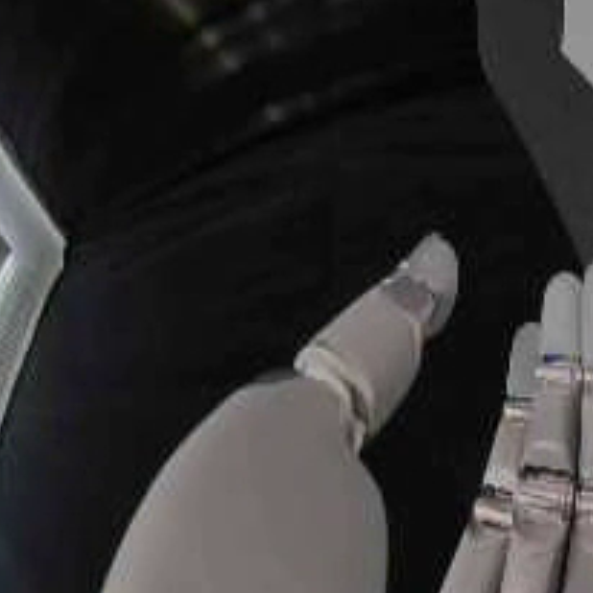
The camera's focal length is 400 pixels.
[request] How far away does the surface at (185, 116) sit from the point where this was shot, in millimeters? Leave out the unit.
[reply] 1315
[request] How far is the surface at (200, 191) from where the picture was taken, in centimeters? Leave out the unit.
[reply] 141.5
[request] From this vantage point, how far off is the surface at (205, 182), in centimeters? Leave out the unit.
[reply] 143.2
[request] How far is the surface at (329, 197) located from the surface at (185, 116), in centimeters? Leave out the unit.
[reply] 57.8
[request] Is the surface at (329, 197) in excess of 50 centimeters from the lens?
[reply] Yes
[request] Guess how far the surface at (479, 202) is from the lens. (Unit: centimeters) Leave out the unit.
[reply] 93.1
